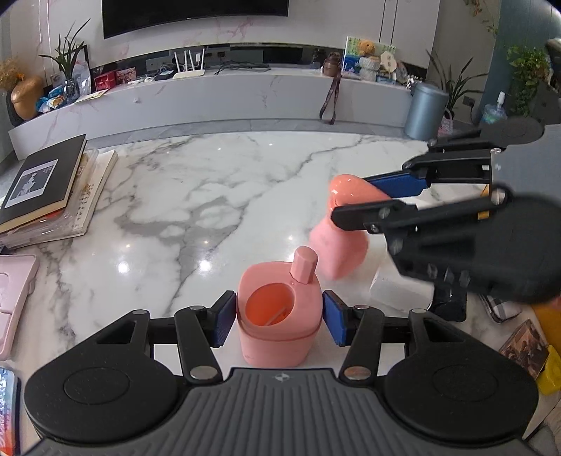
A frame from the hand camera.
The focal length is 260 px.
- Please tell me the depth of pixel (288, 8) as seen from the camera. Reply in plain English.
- 1.18 m.
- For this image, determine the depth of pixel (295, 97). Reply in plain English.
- Roughly 1.43 m.
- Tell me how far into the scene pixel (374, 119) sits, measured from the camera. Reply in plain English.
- Pixel (374, 119) sits about 1.57 m away.
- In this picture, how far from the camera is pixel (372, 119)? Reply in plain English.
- The depth is 1.57 m.
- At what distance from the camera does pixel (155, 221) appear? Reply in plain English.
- It's roughly 0.28 m from the lens.
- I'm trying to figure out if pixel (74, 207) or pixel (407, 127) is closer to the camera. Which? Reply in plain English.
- Closer: pixel (74, 207)
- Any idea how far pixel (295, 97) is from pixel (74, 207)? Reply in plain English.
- Around 1.45 m.
